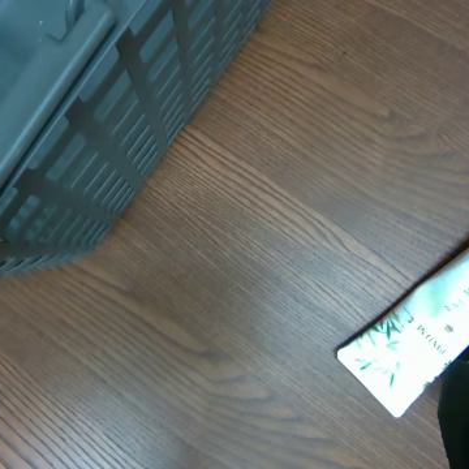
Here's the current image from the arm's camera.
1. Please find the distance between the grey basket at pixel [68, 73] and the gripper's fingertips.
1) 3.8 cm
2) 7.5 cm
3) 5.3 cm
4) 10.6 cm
4) 10.6 cm
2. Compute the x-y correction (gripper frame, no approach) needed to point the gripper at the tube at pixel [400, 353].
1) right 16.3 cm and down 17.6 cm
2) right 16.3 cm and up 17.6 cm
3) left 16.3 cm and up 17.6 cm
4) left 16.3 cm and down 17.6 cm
1) right 16.3 cm and down 17.6 cm
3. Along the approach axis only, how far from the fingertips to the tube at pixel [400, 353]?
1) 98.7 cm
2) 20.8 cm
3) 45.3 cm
2) 20.8 cm
